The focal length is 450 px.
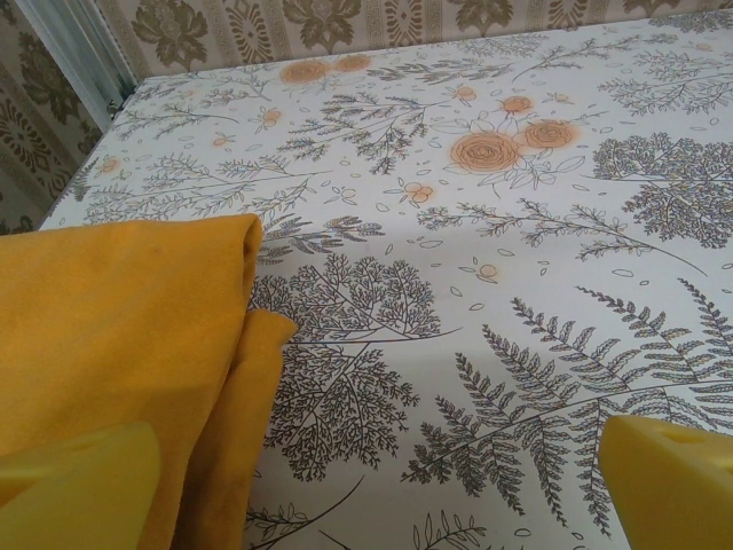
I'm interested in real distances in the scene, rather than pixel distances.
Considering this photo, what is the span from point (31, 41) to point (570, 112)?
16.75 inches

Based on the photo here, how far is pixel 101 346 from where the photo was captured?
13.0 centimetres

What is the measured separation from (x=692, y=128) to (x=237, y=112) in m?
0.30

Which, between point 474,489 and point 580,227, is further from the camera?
point 580,227

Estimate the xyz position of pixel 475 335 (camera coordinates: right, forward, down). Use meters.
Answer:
(0.044, 0.188, 0.025)

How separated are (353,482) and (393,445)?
0.76 inches

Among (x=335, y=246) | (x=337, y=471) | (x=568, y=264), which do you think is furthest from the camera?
(x=335, y=246)

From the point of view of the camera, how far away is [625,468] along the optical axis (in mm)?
85

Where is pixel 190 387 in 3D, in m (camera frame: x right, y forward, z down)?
(-0.051, 0.127, 0.032)

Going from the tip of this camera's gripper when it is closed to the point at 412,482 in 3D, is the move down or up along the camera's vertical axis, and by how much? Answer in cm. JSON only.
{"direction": "down", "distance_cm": 3.7}

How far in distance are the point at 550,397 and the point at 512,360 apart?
0.064ft

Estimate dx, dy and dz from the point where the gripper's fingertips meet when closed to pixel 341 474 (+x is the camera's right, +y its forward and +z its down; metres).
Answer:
(-0.012, 0.065, 0.037)

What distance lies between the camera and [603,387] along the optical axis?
166 millimetres

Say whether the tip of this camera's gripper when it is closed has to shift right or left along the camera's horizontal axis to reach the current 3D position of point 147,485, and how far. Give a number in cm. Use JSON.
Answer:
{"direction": "left", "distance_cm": 4.8}

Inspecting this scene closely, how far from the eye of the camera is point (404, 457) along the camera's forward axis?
0.16 meters

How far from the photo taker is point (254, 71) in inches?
14.80

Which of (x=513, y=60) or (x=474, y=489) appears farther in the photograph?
(x=513, y=60)

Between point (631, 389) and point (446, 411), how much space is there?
69 millimetres

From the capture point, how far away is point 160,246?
0.495 feet

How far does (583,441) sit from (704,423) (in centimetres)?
4.3

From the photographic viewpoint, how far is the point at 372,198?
9.92 inches

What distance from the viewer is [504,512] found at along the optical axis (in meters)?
0.14

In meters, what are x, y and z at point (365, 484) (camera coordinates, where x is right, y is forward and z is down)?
(-0.002, 0.155, 0.073)

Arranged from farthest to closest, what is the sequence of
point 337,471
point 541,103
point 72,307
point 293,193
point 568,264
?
point 541,103 → point 293,193 → point 568,264 → point 337,471 → point 72,307

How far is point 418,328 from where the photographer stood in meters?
0.19

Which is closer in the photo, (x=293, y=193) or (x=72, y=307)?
(x=72, y=307)

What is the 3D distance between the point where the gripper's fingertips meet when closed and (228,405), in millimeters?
61
